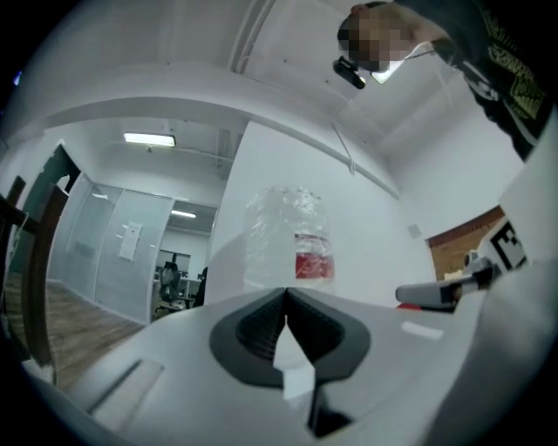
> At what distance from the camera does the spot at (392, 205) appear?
142.0 cm
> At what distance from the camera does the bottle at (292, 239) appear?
28.3 cm
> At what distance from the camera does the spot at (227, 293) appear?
40.1 cm
